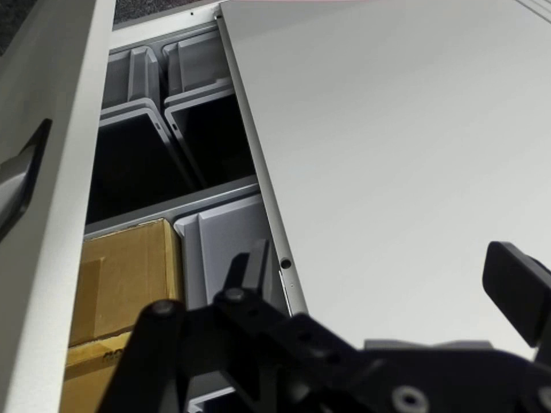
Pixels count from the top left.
What's the depth to point (139, 125)?
[A] 99.4cm
[B] 67.0cm
A
What's the camera's distance to point (337, 228)?
[A] 106.4cm
[B] 404.3cm
[C] 54.6cm
[D] 207.4cm
C
Can you tell how far point (454, 165) is from the camera?
[A] 57.3cm
[B] 111.0cm
A
Estimate how far from the lens point (297, 216) is.
[A] 233.4cm
[B] 57.4cm
[C] 115.7cm
B
Who's closer to the camera, point (506, 192) or point (426, 105)?
[A] point (506, 192)
[B] point (426, 105)
A
From the camera, how far is point (150, 178)?
[A] 112.3cm
[B] 239.6cm
A
Let me check the distance from point (337, 228) to point (150, 178).
[A] 121.7cm
[B] 73.1cm
B
